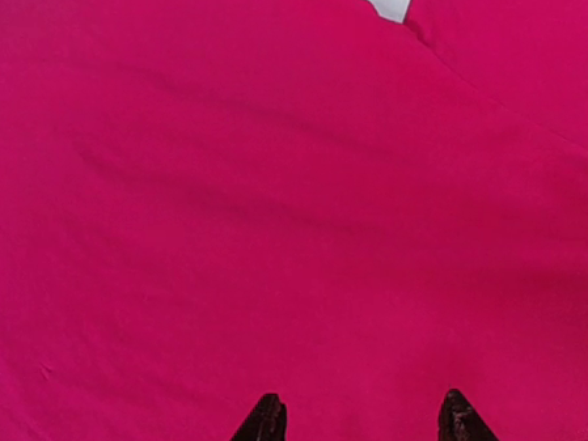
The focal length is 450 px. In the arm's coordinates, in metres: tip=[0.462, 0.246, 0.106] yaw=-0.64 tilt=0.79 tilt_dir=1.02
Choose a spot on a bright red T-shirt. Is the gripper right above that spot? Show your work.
Bright red T-shirt: at (225, 187)
Spot straight below the gripper: (379, 376)
Error right in the picture ≈ -0.073 m
Error up in the picture ≈ 0.090 m
Picture right, in the arm's axes = (cos(yaw), sin(yaw)) = (cos(-0.64), sin(-0.64)) = (0.802, -0.597)
Picture up, in the arm's axes = (-sin(yaw), cos(yaw)) = (0.597, 0.802)
Move = error right * picture right + error up * picture up = -0.073 * (0.802, -0.597) + 0.090 * (0.597, 0.802) = (-0.005, 0.116) m
New position = tip + move = (0.462, 0.246) + (-0.005, 0.116) = (0.457, 0.362) m
Length of the move = sqrt((-0.005)^2 + 0.116^2) = 0.116 m
Lined up (within 0.02 m)? 0.116 >= 0.02, so no
